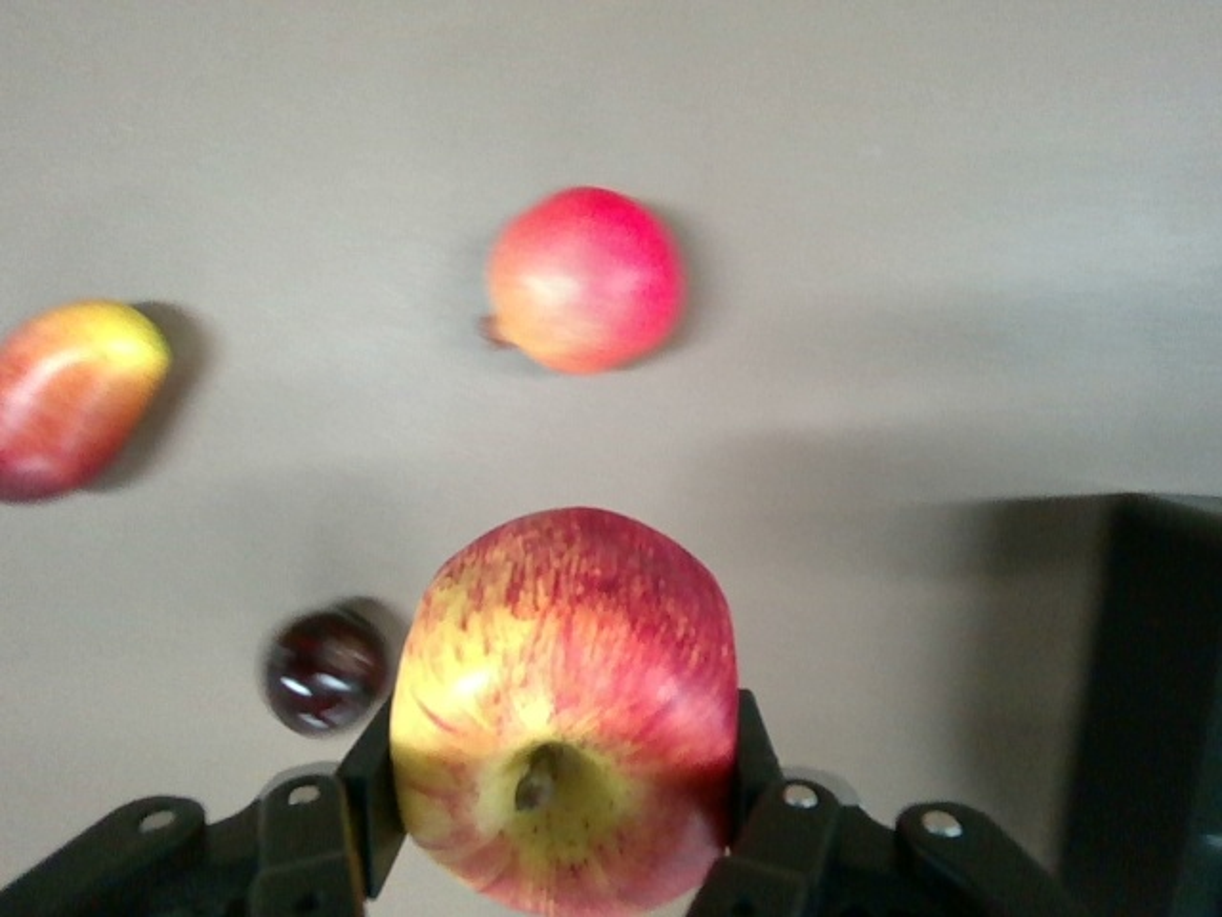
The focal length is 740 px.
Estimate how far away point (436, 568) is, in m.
0.38
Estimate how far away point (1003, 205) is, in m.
0.32
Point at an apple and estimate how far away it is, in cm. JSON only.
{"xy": [566, 698], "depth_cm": 11.7}
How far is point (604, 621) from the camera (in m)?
0.12
